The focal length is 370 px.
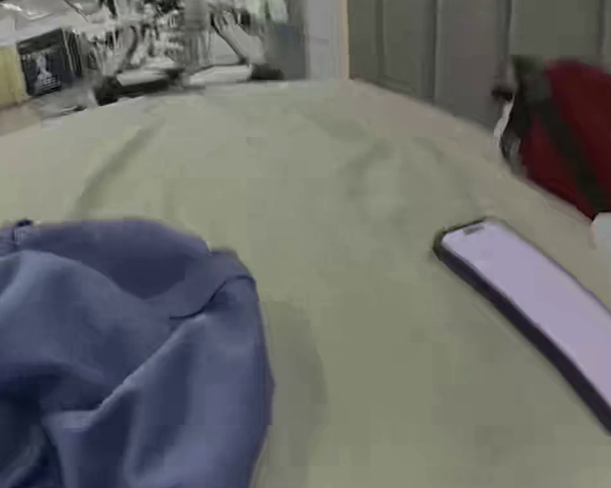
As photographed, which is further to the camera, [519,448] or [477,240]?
[477,240]

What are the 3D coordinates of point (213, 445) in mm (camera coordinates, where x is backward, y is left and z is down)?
(-91, 25, 57)

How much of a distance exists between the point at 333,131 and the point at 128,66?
3.362m

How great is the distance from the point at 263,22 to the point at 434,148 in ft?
10.035

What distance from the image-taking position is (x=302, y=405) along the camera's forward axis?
0.403ft

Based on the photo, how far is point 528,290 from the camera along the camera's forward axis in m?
0.188

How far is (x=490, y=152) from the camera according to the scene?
0.426 metres

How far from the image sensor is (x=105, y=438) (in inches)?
3.24

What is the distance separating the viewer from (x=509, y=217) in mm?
278

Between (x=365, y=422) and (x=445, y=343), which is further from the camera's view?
(x=445, y=343)

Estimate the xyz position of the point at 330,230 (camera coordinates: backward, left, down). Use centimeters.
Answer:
(-22.6, -1.5, -0.8)

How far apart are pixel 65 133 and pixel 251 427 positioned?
0.532 meters

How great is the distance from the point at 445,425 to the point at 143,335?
0.117 m

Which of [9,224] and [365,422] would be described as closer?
[365,422]

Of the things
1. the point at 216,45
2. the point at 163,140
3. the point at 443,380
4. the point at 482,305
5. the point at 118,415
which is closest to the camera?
the point at 118,415

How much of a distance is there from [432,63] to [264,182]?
525 mm

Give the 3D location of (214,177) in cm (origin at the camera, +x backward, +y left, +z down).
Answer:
(-28.5, 6.9, -5.4)

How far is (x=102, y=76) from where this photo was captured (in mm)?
2785

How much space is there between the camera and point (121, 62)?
9.452 feet

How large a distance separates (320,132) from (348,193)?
0.513 feet

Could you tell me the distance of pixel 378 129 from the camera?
43.4 centimetres

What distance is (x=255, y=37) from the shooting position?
2.467m

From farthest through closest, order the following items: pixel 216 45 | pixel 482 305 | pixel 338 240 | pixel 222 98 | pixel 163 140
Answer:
pixel 216 45
pixel 222 98
pixel 163 140
pixel 338 240
pixel 482 305
